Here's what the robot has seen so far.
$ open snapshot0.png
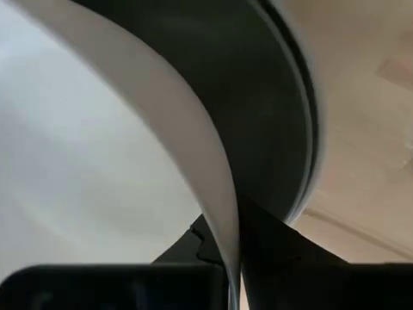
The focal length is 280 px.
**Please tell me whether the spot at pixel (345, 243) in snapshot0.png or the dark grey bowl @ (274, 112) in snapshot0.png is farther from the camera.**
The spot at pixel (345, 243) in snapshot0.png is more distant.

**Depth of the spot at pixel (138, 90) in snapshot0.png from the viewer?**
That's 64 millimeters.

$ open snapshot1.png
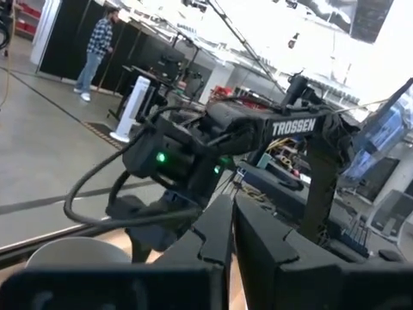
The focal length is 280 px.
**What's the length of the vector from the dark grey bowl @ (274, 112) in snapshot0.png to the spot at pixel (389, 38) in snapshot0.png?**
It's about 68 millimeters.

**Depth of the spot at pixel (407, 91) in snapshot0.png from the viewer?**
150 millimeters.

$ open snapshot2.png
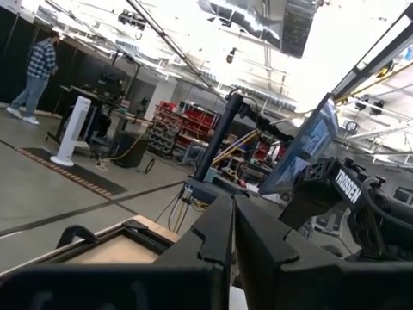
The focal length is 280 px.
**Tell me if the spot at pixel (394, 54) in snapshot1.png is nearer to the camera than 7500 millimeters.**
Yes.

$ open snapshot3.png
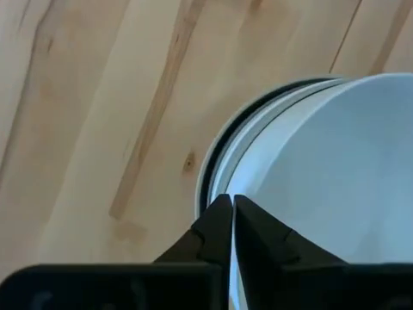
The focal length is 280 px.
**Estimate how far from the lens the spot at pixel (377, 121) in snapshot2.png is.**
Close to 3902 millimeters.

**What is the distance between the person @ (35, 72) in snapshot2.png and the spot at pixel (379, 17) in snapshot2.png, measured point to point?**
Looks like 3749 millimeters.

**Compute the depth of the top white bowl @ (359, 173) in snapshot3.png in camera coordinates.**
Roughly 156 millimeters.

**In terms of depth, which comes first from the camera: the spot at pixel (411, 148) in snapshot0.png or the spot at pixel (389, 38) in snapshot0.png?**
Going with the spot at pixel (389, 38) in snapshot0.png.

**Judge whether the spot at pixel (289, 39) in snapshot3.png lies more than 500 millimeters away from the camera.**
No.

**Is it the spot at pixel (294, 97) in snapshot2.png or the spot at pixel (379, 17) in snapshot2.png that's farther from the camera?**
It would be the spot at pixel (294, 97) in snapshot2.png.

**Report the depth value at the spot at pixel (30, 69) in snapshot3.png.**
Its depth is about 218 millimeters.

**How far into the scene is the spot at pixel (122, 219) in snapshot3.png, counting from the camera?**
Estimated at 237 millimeters.

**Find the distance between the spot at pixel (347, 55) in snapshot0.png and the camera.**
It's 150 millimeters away.

